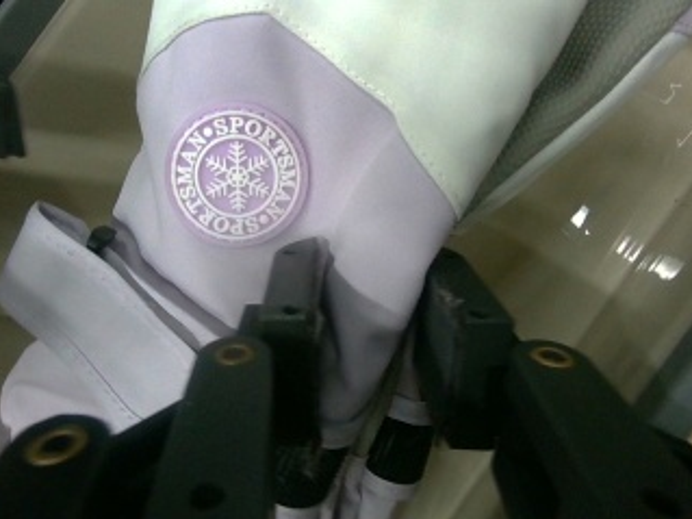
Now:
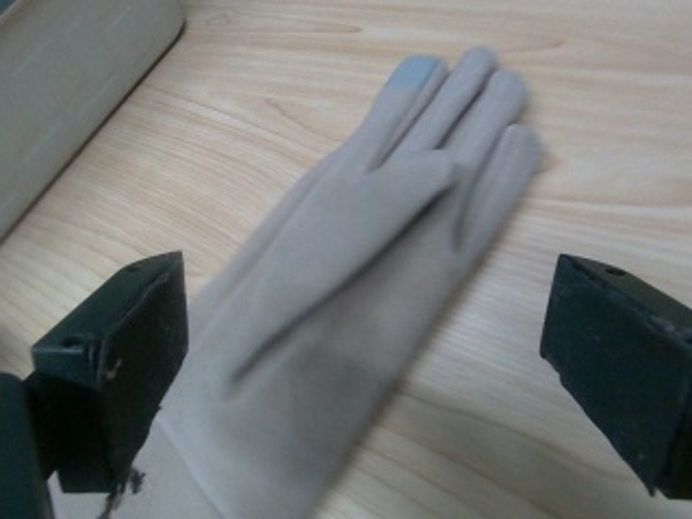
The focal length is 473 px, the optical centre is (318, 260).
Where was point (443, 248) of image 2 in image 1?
out of view
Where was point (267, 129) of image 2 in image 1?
out of view
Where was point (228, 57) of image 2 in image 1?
out of view
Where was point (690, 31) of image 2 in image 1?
out of view
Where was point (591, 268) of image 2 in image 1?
on the gripper
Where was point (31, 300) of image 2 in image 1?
out of view
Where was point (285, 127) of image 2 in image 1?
out of view
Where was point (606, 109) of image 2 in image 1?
out of view
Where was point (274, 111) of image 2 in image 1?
out of view
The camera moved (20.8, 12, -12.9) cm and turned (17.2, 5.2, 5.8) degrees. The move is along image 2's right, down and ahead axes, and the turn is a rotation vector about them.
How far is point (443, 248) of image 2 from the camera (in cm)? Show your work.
In image 1: out of view, so can't triangulate
Estimated depth ≈ 15.2 cm
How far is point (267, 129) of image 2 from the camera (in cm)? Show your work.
In image 1: out of view, so can't triangulate
Estimated depth ≈ 23.0 cm
